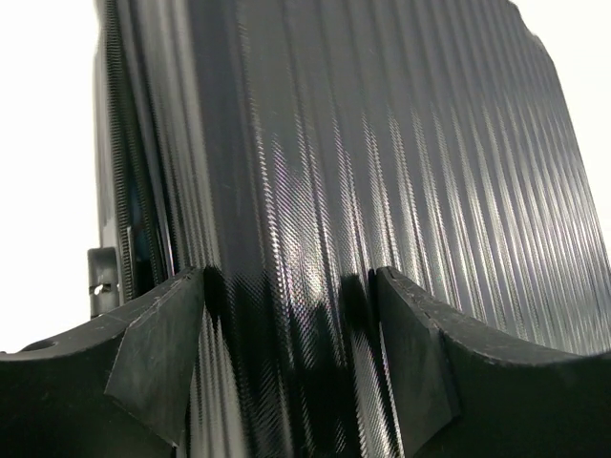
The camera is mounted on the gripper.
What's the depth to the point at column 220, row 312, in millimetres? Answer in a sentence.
The camera is separated from the point at column 220, row 312 by 124 millimetres.
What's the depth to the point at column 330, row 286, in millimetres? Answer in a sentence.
The camera is separated from the point at column 330, row 286 by 132 millimetres.
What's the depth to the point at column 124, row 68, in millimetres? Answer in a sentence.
The camera is separated from the point at column 124, row 68 by 158 millimetres.
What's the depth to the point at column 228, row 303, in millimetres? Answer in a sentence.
The camera is separated from the point at column 228, row 303 by 123 millimetres.
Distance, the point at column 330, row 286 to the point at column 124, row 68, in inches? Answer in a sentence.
Measured point to point, the point at column 330, row 286 and the point at column 124, row 68 are 5.0 inches apart.
